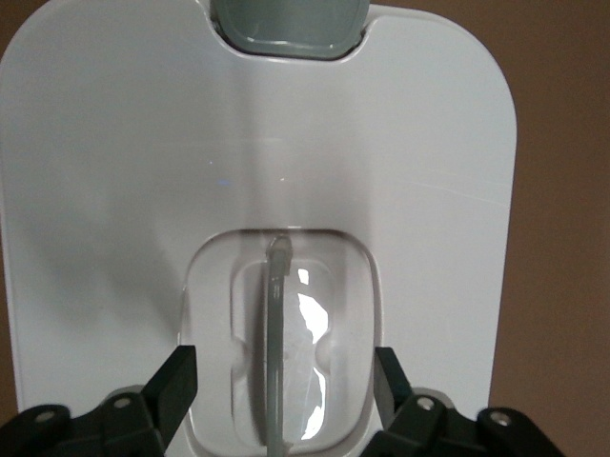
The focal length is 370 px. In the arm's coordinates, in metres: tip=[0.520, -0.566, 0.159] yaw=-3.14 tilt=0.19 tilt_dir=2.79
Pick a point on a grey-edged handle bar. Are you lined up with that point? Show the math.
Grey-edged handle bar: at (277, 306)
Going straight down, the gripper lands at: (282, 360)
Offset right in the picture ≈ -0.001 m
Offset up in the picture ≈ 0.028 m
Picture right, in the arm's axes = (cos(yaw), sin(yaw)) = (cos(-3.14), sin(-3.14)) = (-1.000, -0.002)
Picture up, in the arm's axes = (-sin(yaw), cos(yaw)) = (0.002, -1.000)
Move = offset right · picture right + offset up · picture up = -0.001 · (-1.000, -0.002) + 0.028 · (0.002, -1.000) = (0.001, -0.028) m
Goal = tip + move = (0.520, -0.566) + (0.001, -0.028) = (0.521, -0.594) m
Length of the move = √(0.001² + (-0.028)²) = 0.028 m
Lined up (within 0.02 m)? 0.028 ≥ 0.02, so no
